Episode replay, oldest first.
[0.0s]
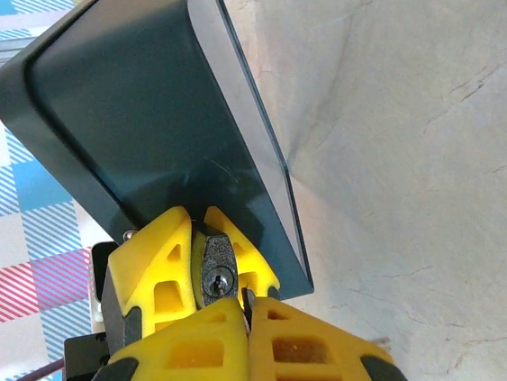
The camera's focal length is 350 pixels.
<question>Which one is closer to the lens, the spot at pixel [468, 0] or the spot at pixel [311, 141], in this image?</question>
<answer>spot at pixel [468, 0]</answer>
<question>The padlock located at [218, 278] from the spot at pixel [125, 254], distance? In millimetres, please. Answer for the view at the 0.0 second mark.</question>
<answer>37</answer>
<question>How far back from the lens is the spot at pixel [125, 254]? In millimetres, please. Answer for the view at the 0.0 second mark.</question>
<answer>130</answer>
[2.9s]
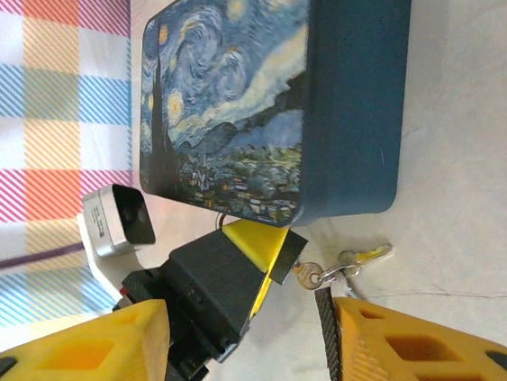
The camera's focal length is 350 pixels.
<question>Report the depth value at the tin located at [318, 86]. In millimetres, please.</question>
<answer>140</answer>
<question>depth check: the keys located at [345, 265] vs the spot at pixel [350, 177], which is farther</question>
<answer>keys located at [345, 265]</answer>
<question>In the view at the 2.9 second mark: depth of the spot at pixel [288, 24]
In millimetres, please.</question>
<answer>145</answer>
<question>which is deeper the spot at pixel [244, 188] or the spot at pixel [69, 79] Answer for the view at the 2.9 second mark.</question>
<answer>spot at pixel [69, 79]</answer>
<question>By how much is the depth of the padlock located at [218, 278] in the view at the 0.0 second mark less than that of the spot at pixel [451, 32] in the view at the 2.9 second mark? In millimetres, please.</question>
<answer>45</answer>
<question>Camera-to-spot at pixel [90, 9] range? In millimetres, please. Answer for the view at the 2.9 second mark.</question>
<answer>641</answer>
